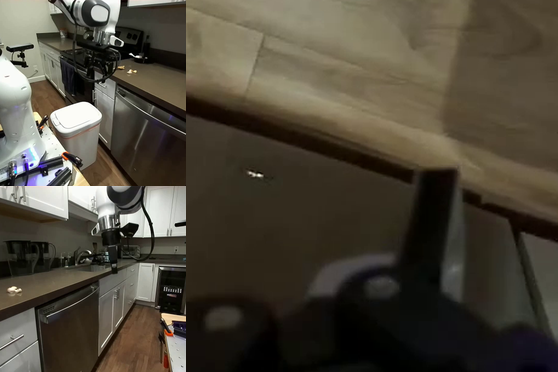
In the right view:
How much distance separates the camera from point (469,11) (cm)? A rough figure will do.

116 centimeters

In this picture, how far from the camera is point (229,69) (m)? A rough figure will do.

1.20 meters

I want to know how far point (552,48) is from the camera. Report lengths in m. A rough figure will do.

1.17 meters

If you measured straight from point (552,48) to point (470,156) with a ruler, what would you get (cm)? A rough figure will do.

19 centimeters

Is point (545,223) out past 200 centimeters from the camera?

no

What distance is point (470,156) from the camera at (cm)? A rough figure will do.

122 centimeters

